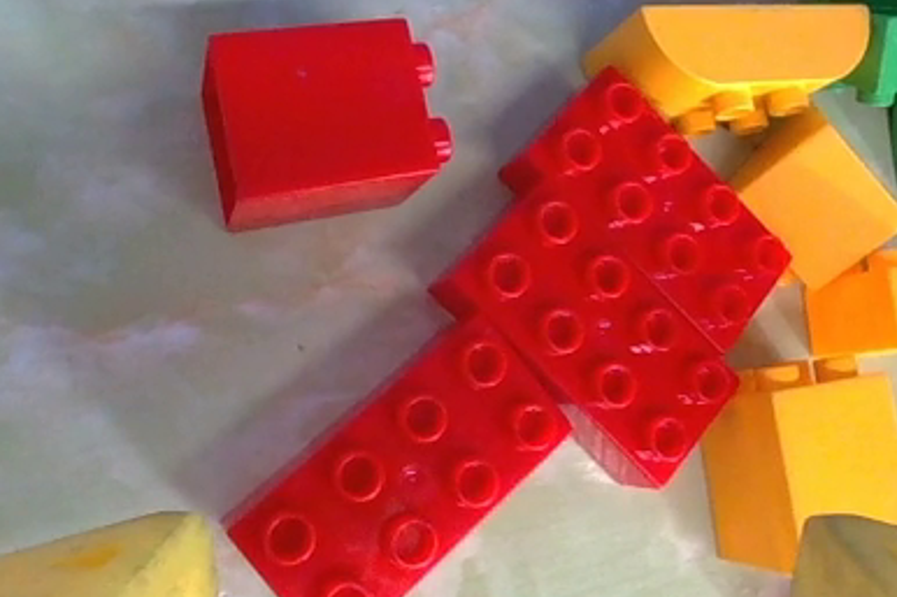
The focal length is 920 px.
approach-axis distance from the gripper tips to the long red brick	2.2 inches
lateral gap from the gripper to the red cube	left 1.4 inches
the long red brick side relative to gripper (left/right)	left
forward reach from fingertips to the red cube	3.4 inches
